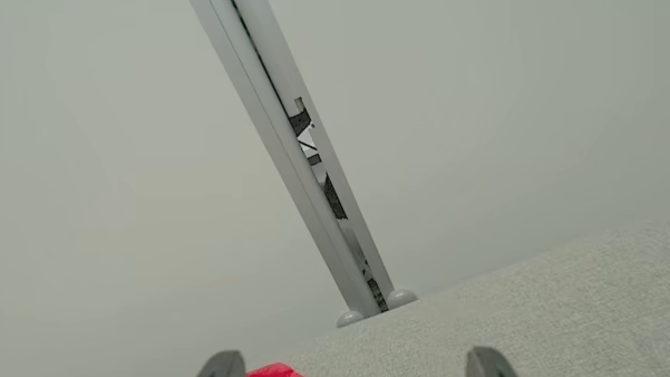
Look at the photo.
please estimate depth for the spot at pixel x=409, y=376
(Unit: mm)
295
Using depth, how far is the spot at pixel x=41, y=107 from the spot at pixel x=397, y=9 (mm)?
397
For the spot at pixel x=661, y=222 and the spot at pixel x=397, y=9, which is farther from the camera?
spot at pixel x=397, y=9
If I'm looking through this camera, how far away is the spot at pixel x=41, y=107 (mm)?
624
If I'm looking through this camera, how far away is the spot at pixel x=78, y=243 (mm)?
669
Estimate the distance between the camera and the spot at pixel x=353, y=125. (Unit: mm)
625
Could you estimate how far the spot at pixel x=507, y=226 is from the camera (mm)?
651
